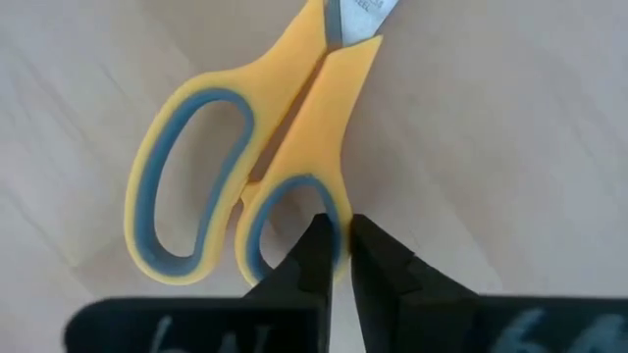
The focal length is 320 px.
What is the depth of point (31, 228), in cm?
12.7
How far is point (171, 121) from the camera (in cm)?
9.7
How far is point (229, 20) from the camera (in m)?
0.104
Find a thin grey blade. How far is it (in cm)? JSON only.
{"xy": [365, 14], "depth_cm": 9.6}
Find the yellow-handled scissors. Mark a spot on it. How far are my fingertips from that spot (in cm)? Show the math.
Where the fingertips would meet: at (342, 231), depth ≈ 10.9 cm
Yellow-handled scissors: at (262, 84), depth ≈ 9.5 cm
Ahead = object depth - fingertip depth = 9.5 - 10.9 = -1.4 cm
Right of the fingertips ≈ -2.5 cm
Down from the fingertips ≈ -4.6 cm
Distance = sqrt(ahead^2 + right^2 + down^2) = sqrt((-1.4)^2 + (-2.5)^2 + (-4.6)^2) = 5.4 cm
